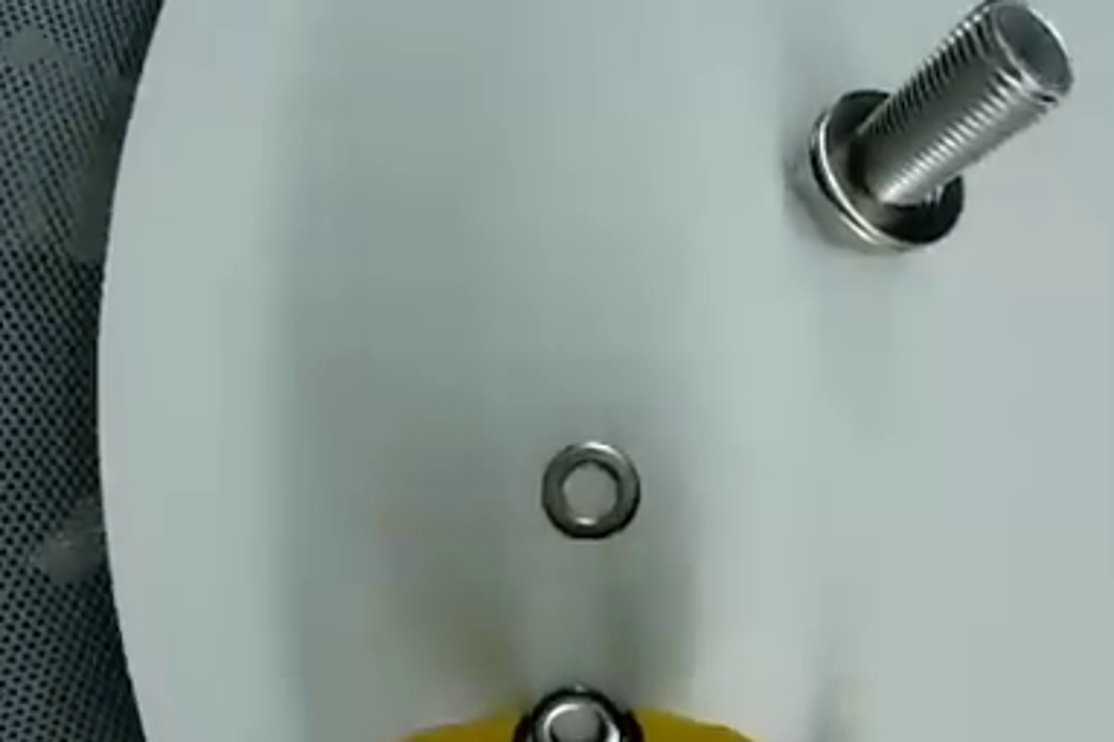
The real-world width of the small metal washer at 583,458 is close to 1.9 centimeters.
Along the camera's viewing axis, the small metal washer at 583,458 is 12.2 centimeters out.
